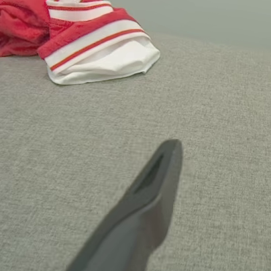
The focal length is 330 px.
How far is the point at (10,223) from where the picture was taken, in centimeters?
21.7
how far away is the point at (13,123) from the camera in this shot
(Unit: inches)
11.4
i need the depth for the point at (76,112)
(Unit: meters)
0.295
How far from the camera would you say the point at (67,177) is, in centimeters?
23.8
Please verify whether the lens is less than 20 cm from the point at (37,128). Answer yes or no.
No
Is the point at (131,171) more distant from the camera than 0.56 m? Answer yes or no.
No
